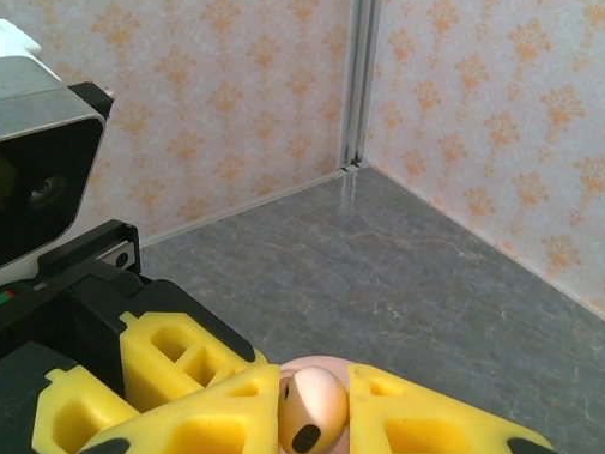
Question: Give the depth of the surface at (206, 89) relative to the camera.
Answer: Approximately 0.702 m.

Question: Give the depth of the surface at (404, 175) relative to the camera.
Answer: Approximately 0.850 m.

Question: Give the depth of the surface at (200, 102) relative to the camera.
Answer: Approximately 0.708 m.

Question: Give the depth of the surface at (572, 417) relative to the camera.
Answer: Approximately 0.479 m.

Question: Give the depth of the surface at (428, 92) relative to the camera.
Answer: Approximately 0.742 m.

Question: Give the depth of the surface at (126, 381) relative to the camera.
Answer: Approximately 0.135 m.

